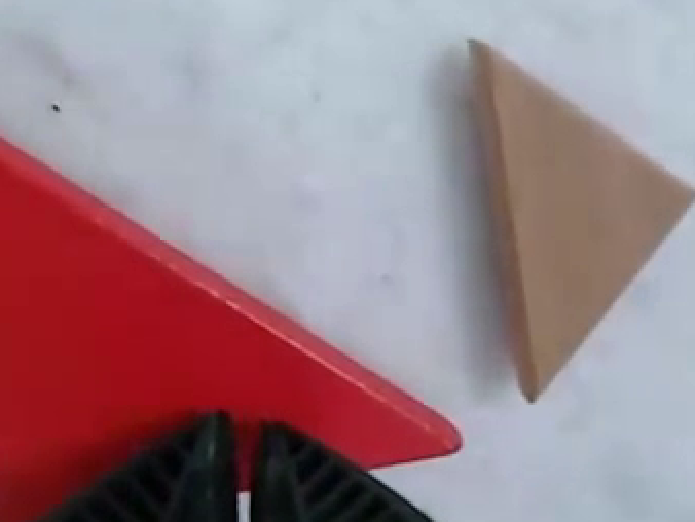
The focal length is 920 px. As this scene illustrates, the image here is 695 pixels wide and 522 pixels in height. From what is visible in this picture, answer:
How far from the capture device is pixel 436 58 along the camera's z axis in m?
0.119

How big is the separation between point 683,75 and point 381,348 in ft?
0.170

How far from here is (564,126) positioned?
0.374 feet

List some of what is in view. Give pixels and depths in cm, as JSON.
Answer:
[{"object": "red triangle", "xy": [97, 338], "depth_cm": 11.8}]

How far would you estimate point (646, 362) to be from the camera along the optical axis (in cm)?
13.1

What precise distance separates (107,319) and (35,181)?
0.064 feet

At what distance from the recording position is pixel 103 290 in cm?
11.7

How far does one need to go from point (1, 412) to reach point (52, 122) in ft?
0.128

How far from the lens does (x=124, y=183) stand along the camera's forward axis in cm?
12.1

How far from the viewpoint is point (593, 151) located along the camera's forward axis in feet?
0.376

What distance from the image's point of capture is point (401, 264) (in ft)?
0.412

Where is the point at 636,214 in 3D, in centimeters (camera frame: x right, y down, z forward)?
(3.5, -0.6, 11.7)

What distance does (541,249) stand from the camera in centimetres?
11.7

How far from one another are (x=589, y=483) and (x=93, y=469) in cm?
7.0

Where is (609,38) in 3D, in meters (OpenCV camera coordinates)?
(0.032, -0.028, 0.120)
